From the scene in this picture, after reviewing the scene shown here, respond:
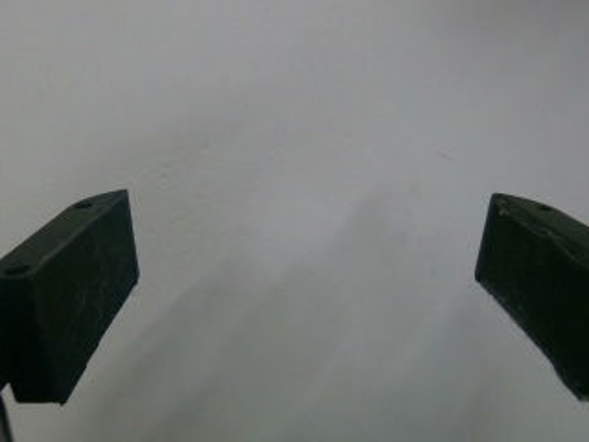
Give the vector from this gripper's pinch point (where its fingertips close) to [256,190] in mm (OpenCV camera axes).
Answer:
(-15, -7, 41)

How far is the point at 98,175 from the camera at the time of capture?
0.14 metres

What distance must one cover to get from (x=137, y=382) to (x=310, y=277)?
6.4 centimetres

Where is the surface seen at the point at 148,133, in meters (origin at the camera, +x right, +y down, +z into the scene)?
(-0.057, -0.034, 0.153)

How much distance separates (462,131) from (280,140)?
0.08m

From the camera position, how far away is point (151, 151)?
0.494 feet

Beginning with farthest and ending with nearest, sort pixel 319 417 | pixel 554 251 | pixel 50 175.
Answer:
pixel 50 175 > pixel 319 417 > pixel 554 251

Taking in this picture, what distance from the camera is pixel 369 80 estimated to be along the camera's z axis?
17.4 cm

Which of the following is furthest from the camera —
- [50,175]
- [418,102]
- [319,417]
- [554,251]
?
[418,102]

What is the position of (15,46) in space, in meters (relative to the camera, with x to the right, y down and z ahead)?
(-0.118, -0.074, 0.164)

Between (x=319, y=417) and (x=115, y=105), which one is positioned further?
(x=115, y=105)

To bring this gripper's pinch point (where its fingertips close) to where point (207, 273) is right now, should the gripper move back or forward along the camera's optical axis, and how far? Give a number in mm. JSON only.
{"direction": "forward", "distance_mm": 27}

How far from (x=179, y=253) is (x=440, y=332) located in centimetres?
9.2

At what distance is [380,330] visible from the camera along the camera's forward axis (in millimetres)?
133

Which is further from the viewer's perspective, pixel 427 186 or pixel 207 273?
pixel 427 186

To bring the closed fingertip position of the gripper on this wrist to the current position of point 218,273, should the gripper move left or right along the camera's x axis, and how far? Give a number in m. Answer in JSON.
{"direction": "left", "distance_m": 0.027}

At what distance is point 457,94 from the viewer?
0.574ft

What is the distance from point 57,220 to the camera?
81mm

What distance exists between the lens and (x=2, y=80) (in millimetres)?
157

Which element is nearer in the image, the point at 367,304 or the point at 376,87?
the point at 367,304

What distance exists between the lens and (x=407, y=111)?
0.17 metres

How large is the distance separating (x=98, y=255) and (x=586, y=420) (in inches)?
6.02

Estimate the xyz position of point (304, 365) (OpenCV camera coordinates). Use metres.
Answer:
(0.003, 0.046, 0.127)

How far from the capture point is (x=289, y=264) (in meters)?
0.14

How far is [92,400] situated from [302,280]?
0.07 meters

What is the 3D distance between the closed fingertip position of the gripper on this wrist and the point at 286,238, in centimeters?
3.6

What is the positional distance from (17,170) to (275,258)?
0.328 feet
